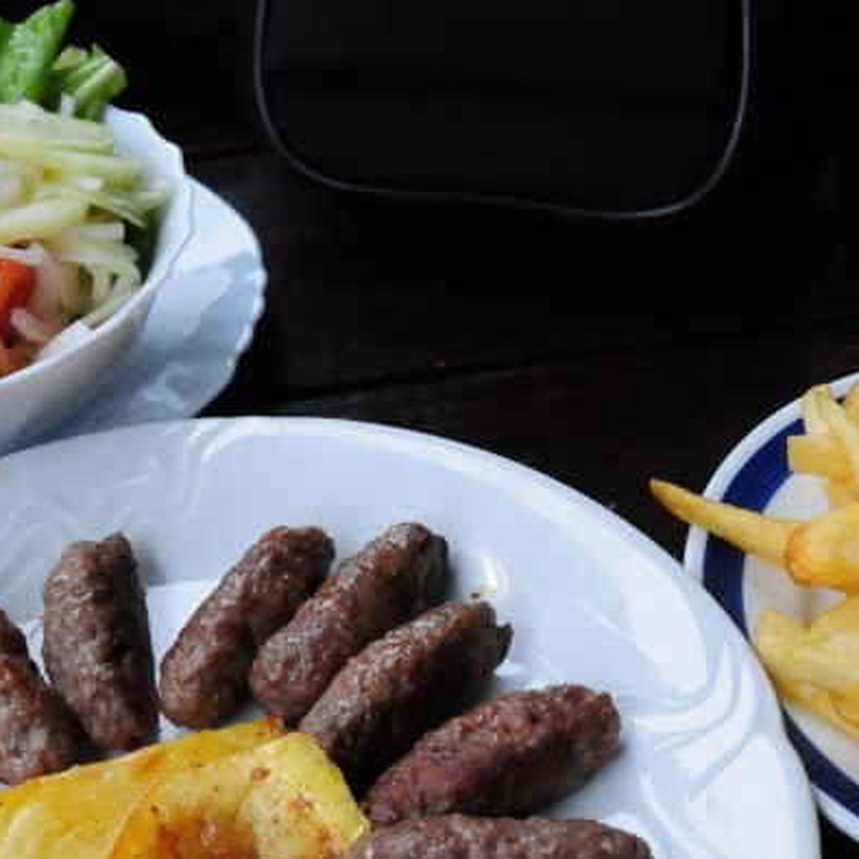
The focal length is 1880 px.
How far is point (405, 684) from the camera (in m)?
0.48
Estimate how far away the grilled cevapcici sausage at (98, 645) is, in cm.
49.2
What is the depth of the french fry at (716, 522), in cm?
49.0
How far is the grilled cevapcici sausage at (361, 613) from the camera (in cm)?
49.6
